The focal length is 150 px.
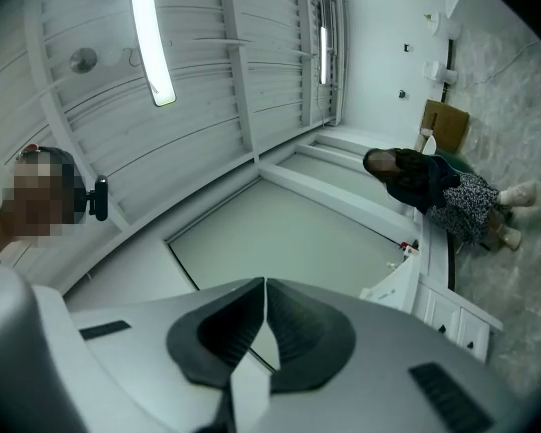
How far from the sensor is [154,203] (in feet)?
4.903

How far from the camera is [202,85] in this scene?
1.241m

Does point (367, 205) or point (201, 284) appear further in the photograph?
point (367, 205)

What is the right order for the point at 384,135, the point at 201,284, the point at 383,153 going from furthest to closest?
the point at 384,135
the point at 201,284
the point at 383,153

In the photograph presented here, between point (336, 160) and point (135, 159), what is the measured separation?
2.674 meters

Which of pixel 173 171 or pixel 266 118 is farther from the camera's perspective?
pixel 266 118

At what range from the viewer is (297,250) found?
1.367 meters

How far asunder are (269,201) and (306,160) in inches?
45.08

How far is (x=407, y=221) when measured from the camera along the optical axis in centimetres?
123.6

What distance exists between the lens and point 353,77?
2.496 m

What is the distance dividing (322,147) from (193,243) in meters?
2.927

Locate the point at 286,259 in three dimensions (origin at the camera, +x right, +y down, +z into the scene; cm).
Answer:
(14.0, 38.0, 131.3)

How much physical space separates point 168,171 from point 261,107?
5.311 ft

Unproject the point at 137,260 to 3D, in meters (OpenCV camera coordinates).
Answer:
(-1.287, 0.449, 1.168)

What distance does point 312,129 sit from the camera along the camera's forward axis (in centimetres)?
314.3

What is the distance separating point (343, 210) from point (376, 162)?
70.7cm

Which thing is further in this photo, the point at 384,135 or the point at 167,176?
the point at 384,135

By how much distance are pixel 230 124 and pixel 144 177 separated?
1.247 metres

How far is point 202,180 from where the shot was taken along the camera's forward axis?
166.8 cm

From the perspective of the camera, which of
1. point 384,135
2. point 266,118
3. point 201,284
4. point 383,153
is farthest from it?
point 384,135

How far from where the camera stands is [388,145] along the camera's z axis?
245.0 centimetres

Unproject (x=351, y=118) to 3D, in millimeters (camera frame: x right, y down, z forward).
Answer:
(2124, -2514, 3218)

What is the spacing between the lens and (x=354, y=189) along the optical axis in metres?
1.832
